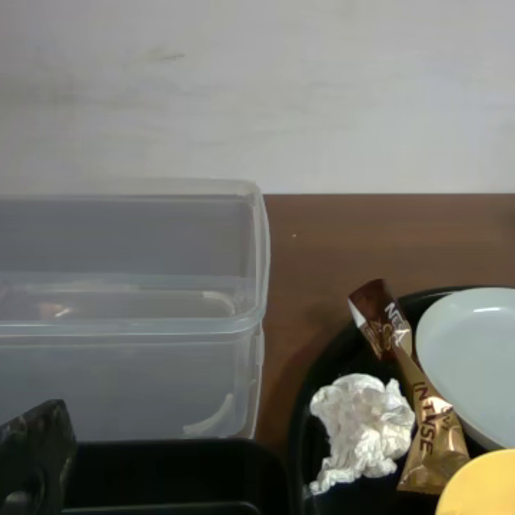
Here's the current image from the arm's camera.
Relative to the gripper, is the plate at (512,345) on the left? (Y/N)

N

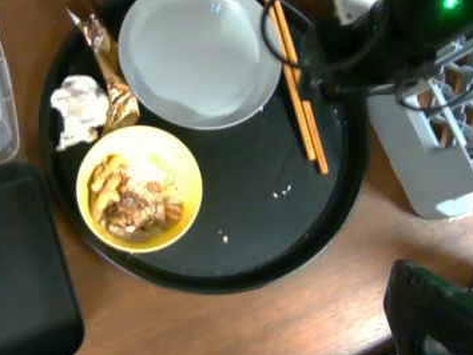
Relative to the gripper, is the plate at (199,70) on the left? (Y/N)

N

